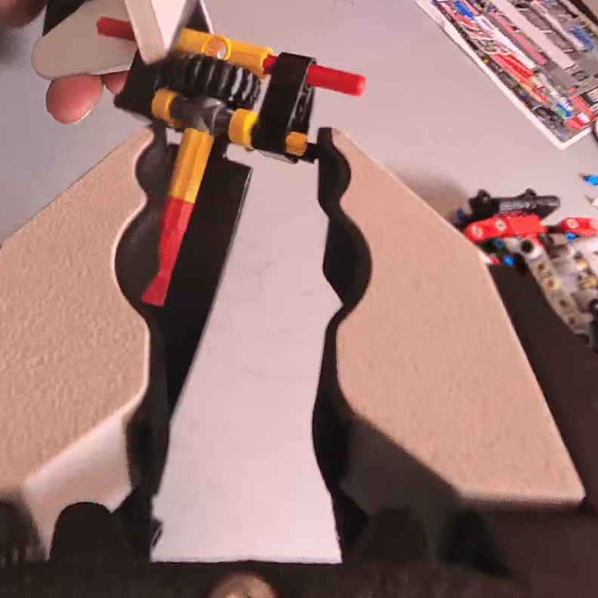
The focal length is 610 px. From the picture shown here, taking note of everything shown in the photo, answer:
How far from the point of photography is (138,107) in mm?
135

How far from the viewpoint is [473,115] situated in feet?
1.178

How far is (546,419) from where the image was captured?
76mm

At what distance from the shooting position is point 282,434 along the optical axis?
21.1 cm

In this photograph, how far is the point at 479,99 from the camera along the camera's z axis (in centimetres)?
37.1

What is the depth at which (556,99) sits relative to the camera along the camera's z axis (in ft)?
1.357

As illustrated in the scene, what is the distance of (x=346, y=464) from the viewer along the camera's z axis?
8.0 cm

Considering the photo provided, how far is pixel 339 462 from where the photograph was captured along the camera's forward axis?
82mm
